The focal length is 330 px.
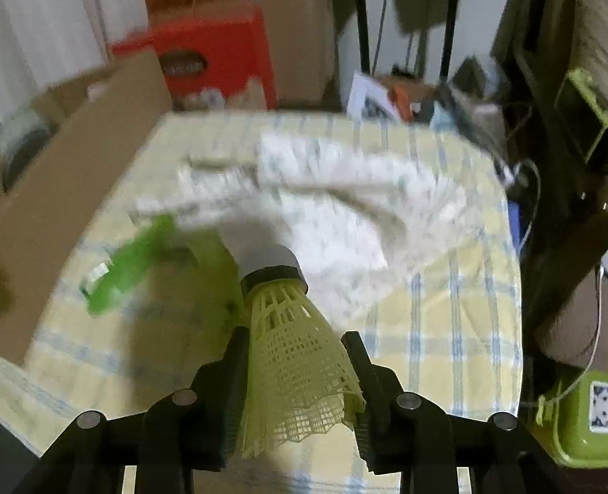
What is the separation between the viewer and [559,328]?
387mm

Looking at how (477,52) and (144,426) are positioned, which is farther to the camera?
(477,52)

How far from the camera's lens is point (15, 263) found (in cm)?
18.2

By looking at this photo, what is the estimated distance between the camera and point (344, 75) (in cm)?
96.8

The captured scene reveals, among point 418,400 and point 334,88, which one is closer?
point 418,400

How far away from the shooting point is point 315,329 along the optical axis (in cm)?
10.6

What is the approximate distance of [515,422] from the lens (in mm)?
62

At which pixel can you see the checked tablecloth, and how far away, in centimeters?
(437,324), 19.9 centimeters

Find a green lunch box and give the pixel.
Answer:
(591, 415)

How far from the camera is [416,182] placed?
0.172m

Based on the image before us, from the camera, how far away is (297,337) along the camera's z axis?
0.338 feet

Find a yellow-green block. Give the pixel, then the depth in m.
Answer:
(219, 261), 0.214 m

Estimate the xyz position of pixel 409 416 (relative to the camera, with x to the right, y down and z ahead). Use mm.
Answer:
(26, 41, 69)

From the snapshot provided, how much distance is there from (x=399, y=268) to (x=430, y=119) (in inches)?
18.45

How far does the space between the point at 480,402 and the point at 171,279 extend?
0.763 feet

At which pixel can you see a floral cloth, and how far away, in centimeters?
(347, 196), 19.3 centimeters

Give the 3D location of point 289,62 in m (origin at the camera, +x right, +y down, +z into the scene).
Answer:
(-0.028, -0.386, 0.606)

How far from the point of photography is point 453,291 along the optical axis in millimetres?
211

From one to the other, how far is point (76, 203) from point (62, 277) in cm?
6.9

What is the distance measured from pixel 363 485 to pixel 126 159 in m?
0.369
